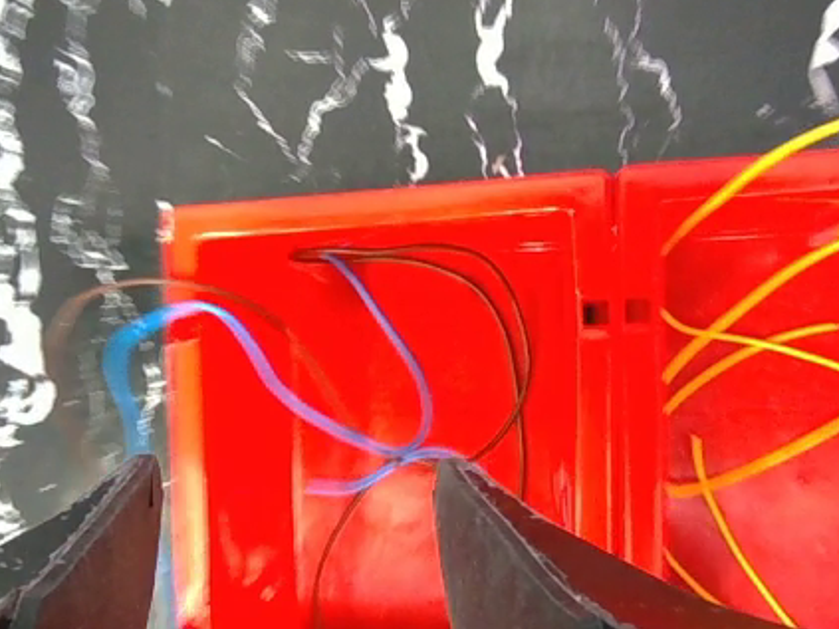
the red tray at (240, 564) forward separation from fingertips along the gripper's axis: 0.03 m
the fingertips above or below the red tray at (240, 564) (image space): above
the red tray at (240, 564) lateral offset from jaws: 0.02 m to the left
